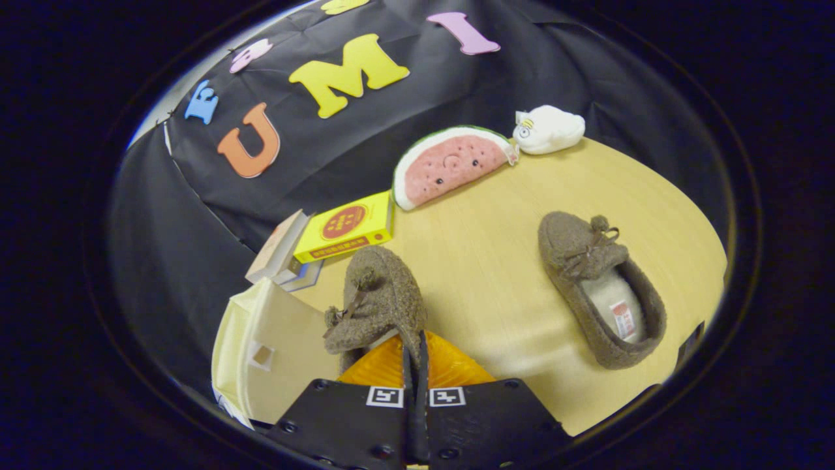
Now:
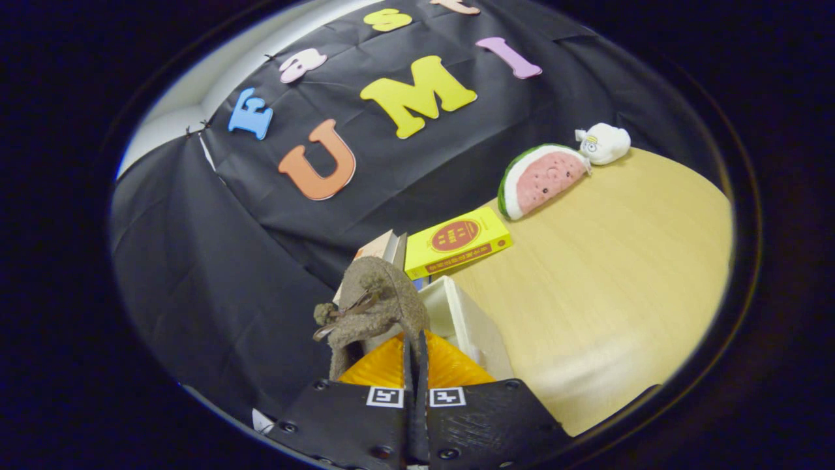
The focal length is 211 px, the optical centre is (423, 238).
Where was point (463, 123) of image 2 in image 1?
[388, 100]
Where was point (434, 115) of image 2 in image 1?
[358, 93]
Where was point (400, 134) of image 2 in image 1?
[322, 114]
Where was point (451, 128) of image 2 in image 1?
[375, 107]
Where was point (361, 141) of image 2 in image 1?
[286, 122]
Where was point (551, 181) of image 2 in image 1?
[448, 170]
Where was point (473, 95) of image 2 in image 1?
[405, 72]
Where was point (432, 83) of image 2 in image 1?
[361, 62]
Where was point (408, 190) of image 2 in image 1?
[324, 169]
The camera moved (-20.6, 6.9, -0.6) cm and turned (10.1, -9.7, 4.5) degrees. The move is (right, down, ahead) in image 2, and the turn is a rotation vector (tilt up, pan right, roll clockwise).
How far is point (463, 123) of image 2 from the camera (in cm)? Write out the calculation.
Same point in image 1: (388, 100)
Lens distortion: too large to triangulate
Depth ≈ 65.4 cm
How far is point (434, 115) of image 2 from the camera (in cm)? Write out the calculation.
Same point in image 1: (358, 93)
Lens distortion: too large to triangulate
Depth ≈ 64.2 cm
